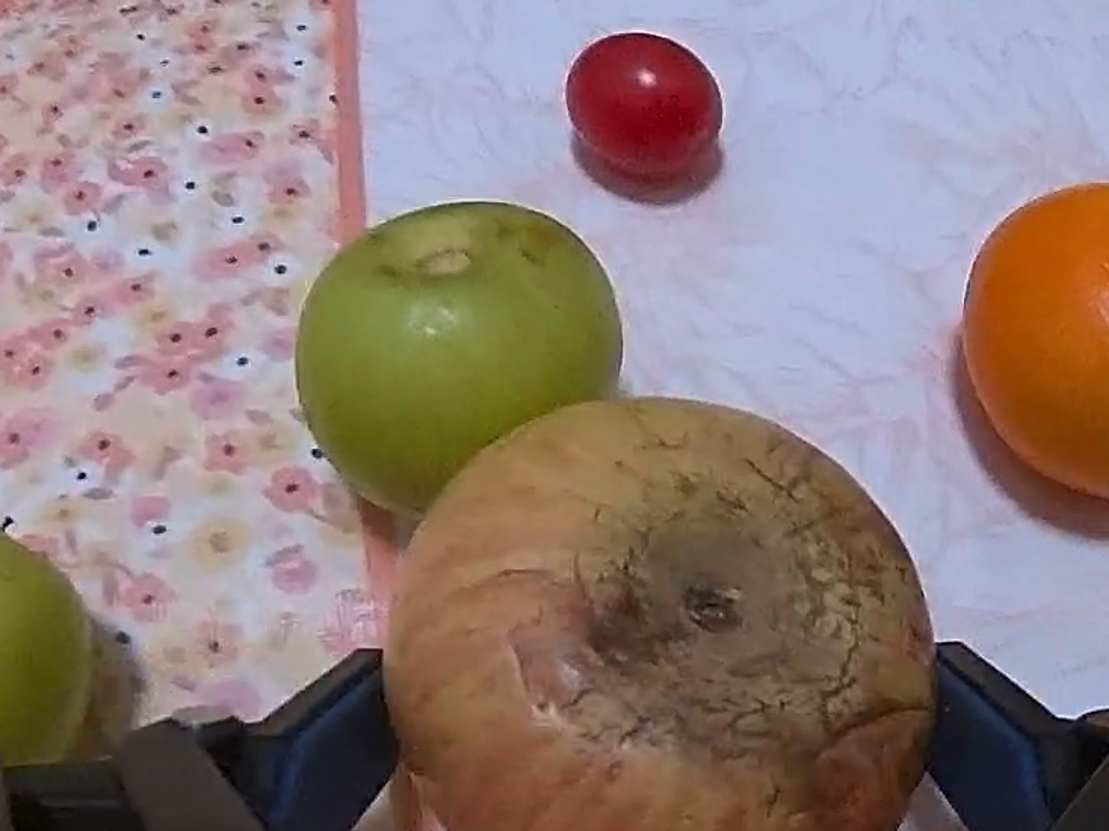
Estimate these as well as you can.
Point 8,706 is 3.0 cm above the table.
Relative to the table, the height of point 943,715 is 4.8 cm.
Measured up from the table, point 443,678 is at 5.7 cm.
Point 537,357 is 4.0 cm above the table.
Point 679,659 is 6.0 cm above the table.
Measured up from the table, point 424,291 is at 4.5 cm.
